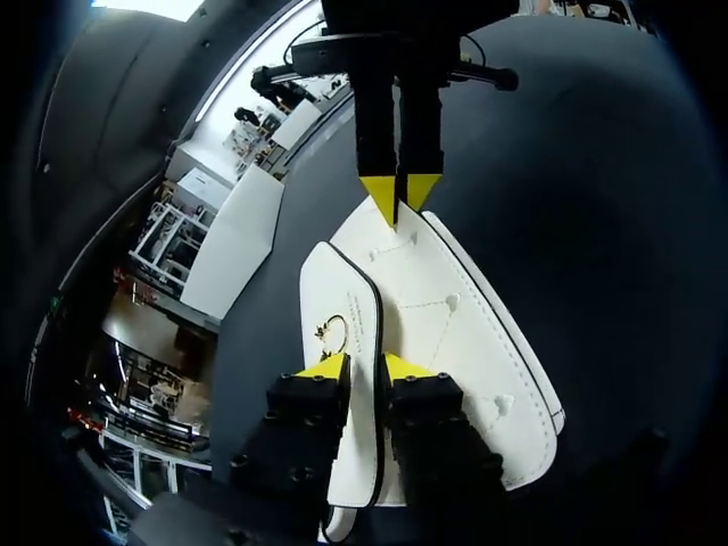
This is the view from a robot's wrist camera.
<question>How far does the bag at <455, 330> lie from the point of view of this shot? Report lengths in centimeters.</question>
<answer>9.3</answer>
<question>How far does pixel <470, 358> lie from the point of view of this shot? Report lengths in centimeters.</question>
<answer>8.3</answer>
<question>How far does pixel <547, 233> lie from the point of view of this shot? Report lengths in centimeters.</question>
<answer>12.5</answer>
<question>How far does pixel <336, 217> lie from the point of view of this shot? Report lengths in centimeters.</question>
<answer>35.5</answer>
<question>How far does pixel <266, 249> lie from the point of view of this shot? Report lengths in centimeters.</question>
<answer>50.5</answer>
